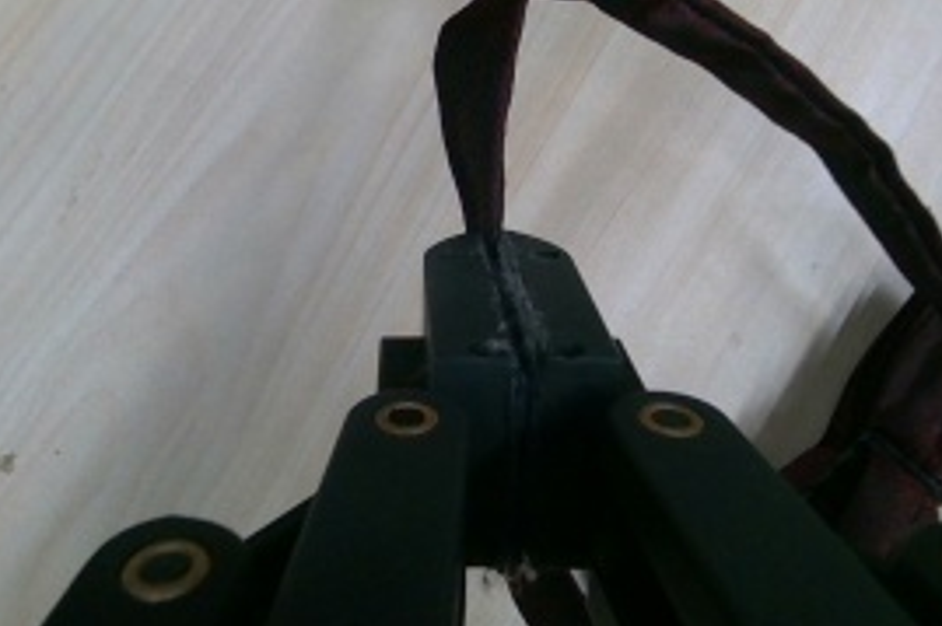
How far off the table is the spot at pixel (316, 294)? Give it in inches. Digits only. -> 0.0
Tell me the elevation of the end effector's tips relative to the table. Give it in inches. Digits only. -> 3.2
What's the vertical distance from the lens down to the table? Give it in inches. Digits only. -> 7.7
